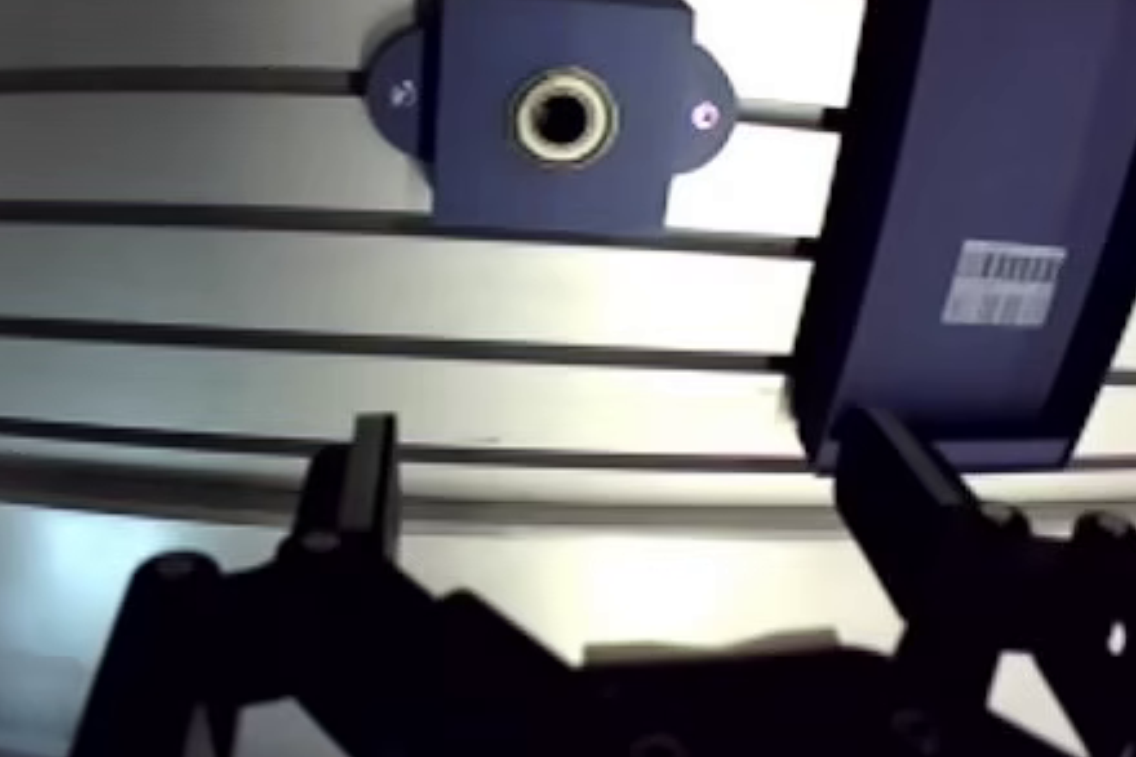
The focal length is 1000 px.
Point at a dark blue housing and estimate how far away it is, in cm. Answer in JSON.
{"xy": [491, 166], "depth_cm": 30.1}
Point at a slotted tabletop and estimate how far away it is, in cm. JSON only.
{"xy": [83, 269], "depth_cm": 34.8}
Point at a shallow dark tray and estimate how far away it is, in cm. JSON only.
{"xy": [1026, 86], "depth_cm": 29.9}
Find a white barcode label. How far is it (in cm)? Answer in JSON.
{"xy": [1003, 288], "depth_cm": 34.2}
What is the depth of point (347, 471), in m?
0.147
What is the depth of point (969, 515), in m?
0.127
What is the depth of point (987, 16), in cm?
28.7
